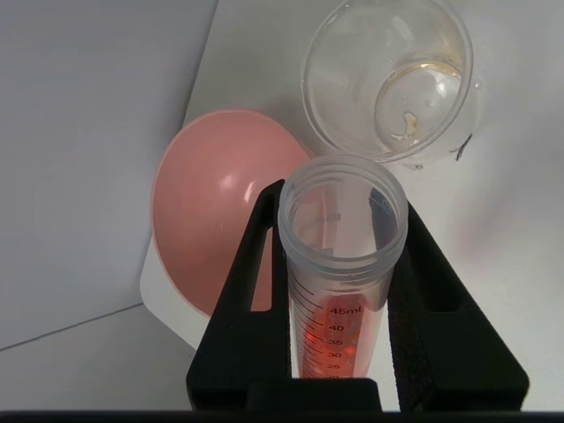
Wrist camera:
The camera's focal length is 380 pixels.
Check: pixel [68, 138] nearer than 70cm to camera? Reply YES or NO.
YES.
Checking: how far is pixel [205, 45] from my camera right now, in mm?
~359mm.
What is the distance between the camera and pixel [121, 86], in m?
~0.310m.
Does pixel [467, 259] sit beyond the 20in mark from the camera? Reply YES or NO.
NO.
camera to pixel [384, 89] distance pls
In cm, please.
~27.5cm.
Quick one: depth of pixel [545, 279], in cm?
~23.5cm.
